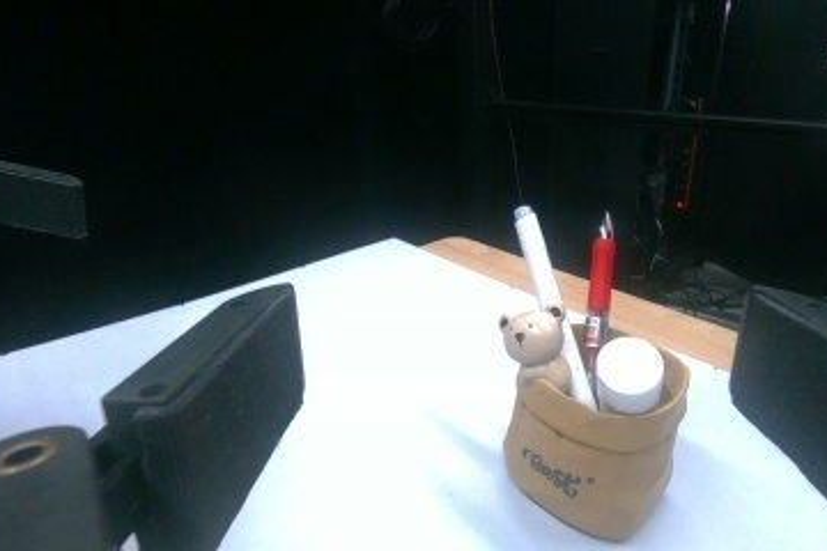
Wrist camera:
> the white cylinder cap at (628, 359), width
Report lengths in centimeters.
2.4 cm
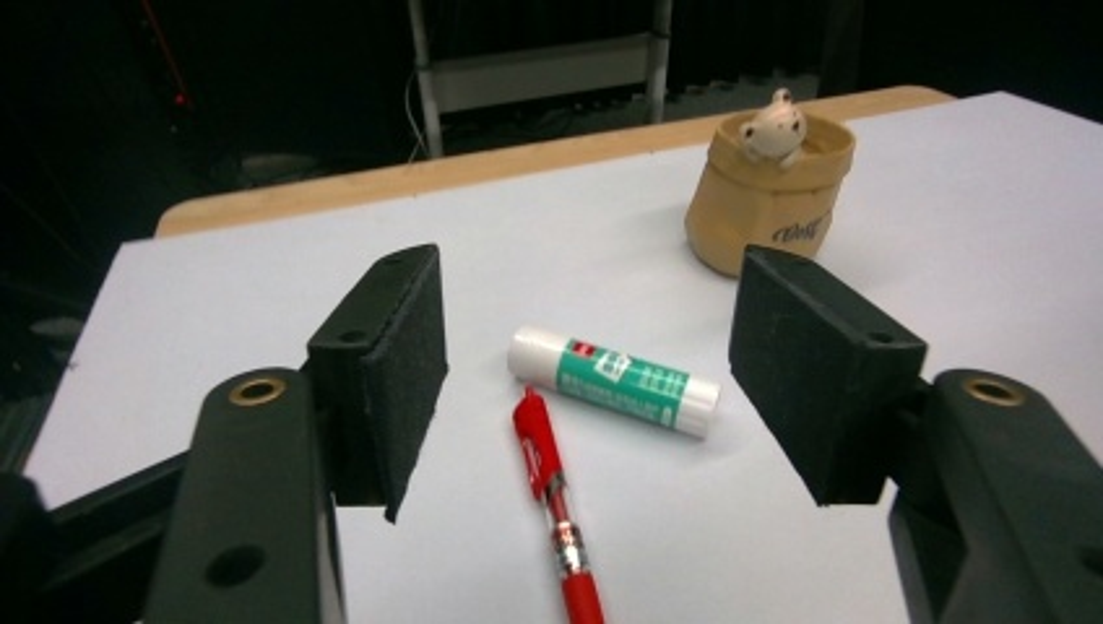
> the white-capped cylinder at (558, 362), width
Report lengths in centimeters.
2.3 cm
